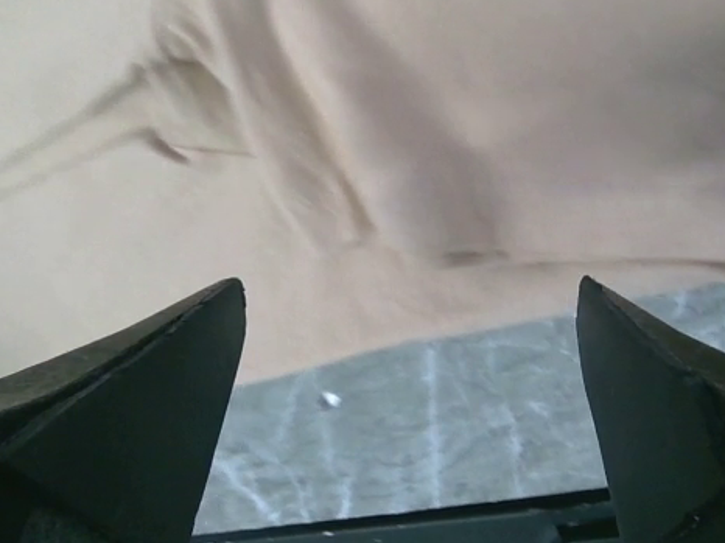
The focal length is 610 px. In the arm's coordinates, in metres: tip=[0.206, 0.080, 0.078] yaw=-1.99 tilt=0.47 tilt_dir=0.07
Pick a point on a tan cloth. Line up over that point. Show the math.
Tan cloth: pixel (63, 262)
Going straight down, the gripper lands at: (463, 186)
Gap right in the picture ≈ -0.176 m
Gap up in the picture ≈ -0.051 m
Picture right, in the arm's axes = (cos(yaw), sin(yaw)) = (cos(-1.99), sin(-1.99)) = (-0.407, -0.913)
Picture up, in the arm's axes = (-sin(yaw), cos(yaw)) = (0.913, -0.407)
Move = gap right · picture right + gap up · picture up = -0.176 · (-0.407, -0.913) + (-0.051) · (0.913, -0.407) = (0.025, 0.181) m
New position = tip + move = (0.206, 0.080) + (0.025, 0.181) = (0.231, 0.261) m
Length of the move = √(0.025² + 0.181²) = 0.183 m
Already lined up (within 0.02 m)? 0.183 ≥ 0.02, so no
